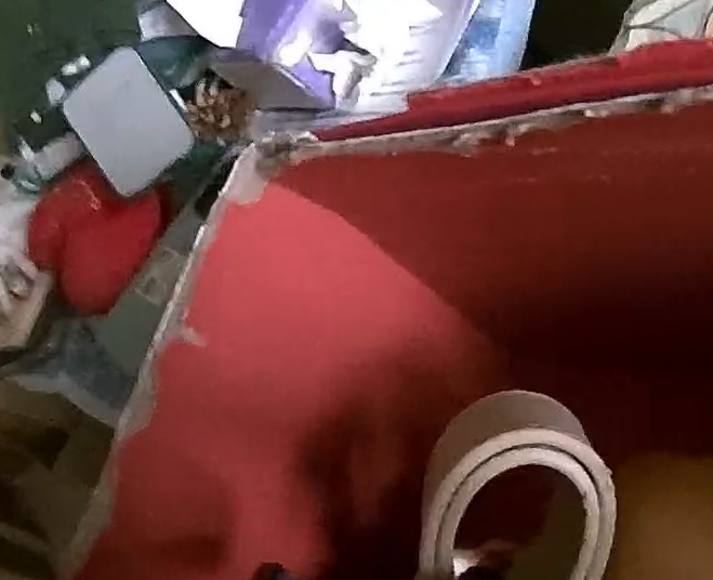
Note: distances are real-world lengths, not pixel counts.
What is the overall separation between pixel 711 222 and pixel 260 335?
11.1cm

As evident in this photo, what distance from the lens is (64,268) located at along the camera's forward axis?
55.7 cm

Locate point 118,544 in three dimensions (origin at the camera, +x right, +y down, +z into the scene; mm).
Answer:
(-55, 57, 172)

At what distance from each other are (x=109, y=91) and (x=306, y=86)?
12.2 cm

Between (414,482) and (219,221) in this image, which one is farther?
(414,482)

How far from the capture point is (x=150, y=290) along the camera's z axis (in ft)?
1.622

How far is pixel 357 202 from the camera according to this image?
20.2 centimetres

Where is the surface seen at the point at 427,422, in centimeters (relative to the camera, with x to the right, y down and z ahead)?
(2.2, 4.0, 24.2)

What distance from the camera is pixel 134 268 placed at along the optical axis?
21.22 inches

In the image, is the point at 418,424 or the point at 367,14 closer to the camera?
the point at 418,424

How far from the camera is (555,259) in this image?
7.41 inches

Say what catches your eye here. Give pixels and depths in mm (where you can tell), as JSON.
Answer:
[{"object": "tape roll", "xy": [516, 463]}, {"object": "brown ball", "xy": [695, 551], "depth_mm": 150}, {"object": "open red cardboard box", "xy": [267, 387], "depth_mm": 202}]

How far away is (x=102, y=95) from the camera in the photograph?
0.475 m

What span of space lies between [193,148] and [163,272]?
0.079m

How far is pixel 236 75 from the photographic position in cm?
51.9

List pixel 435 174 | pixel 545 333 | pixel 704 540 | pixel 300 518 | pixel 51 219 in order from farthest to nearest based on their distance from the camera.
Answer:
pixel 51 219 → pixel 545 333 → pixel 300 518 → pixel 435 174 → pixel 704 540

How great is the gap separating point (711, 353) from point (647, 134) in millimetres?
89

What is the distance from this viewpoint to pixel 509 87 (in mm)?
147
